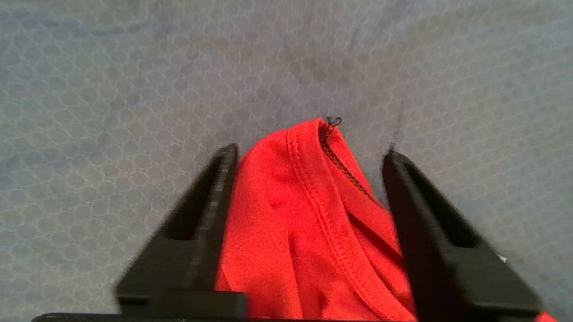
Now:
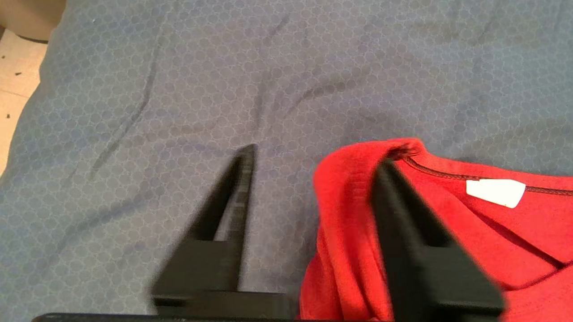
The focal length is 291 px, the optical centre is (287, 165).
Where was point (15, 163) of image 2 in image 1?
out of view
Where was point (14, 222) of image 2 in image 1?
out of view
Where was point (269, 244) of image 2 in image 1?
[155, 152]
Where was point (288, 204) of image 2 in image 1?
[179, 100]
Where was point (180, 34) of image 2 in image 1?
out of view
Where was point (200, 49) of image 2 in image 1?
out of view
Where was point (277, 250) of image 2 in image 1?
[166, 159]
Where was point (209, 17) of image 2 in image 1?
out of view
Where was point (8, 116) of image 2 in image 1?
out of view
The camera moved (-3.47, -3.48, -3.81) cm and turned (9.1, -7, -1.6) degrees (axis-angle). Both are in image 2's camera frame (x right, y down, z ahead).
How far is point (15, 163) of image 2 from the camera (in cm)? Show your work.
In image 1: out of view, so can't triangulate
Estimated depth: about 16.7 cm
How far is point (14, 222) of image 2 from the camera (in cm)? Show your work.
In image 1: out of view, so can't triangulate
Estimated depth: about 16.0 cm
